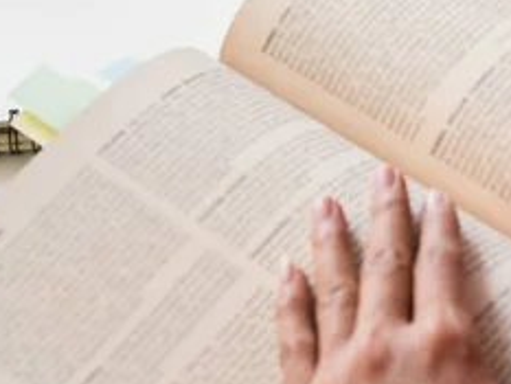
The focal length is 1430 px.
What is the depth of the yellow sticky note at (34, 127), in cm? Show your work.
Endpoints: (14, 115), (51, 141)
Actual size ≈ 2.3 cm
Size in the image = √((51 - 14)² + (141 - 115)²) = 45 px
Depth = focal length × actual size / size in the image = 1430 × 2.3 / 45 = 73.1 cm
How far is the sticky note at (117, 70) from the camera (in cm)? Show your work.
Endpoints: (102, 79), (136, 58)
Actual size ≈ 2.2 cm
Size in the image = √((136 - 102)² + (79 - 58)²) = 40 px
Depth = focal length × actual size / size in the image = 1430 × 2.2 / 40 = 78.7 cm
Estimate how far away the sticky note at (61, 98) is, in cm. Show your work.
Endpoints: (10, 95), (102, 88)
Actual size ≈ 4.8 cm
Size in the image = √((102 - 10)² + (95 - 88)²) = 92 px
Depth = focal length × actual size / size in the image = 1430 × 4.8 / 92 = 74.6 cm
